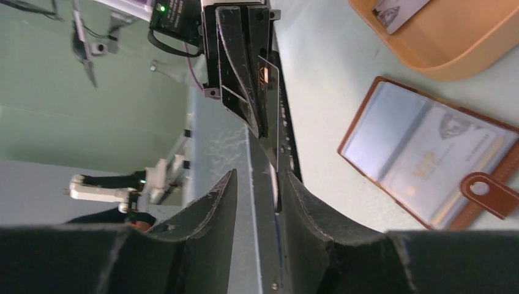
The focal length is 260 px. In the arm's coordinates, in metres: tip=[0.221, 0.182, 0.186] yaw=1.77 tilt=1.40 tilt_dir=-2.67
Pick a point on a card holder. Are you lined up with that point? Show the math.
Card holder: pixel (417, 148)
Where the gripper would land if it went straight down: (417, 201)
Gap right in the image ≈ 0.009 m
Gap up in the image ≈ 0.047 m
Image right, in the arm's axes = (cos(yaw), sin(yaw)) = (cos(1.77), sin(1.77)) = (-0.198, 0.980)
Image up, in the arm's axes = (-sin(yaw), cos(yaw)) = (-0.980, -0.198)
Move = gap right * image right + gap up * image up = 0.009 * (-0.198, 0.980) + 0.047 * (-0.980, -0.198) = (-0.048, 0.000) m
New position = tip + move = (0.221, 0.182) + (-0.048, 0.000) = (0.173, 0.182) m
Distance to move = sqrt((-0.048)^2 + 0.000^2) = 0.048 m
Lined up (within 0.02 m)? 0.048 >= 0.02, so no
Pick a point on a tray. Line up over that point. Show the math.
Tray: pixel (460, 33)
Where the gripper would land if it went straight down: (417, 201)
Gap right in the image ≈ 0.065 m
Gap up in the image ≈ 0.141 m
Image right, in the arm's axes = (cos(yaw), sin(yaw)) = (cos(1.77), sin(1.77)) = (-0.198, 0.980)
Image up, in the arm's axes = (-sin(yaw), cos(yaw)) = (-0.980, -0.198)
Move = gap right * image right + gap up * image up = 0.065 * (-0.198, 0.980) + 0.141 * (-0.980, -0.198) = (-0.151, 0.036) m
New position = tip + move = (0.221, 0.182) + (-0.151, 0.036) = (0.070, 0.218) m
Distance to move = sqrt((-0.151)^2 + 0.036^2) = 0.155 m
Lined up before moving (within 0.02 m)? 0.155 >= 0.02, so no
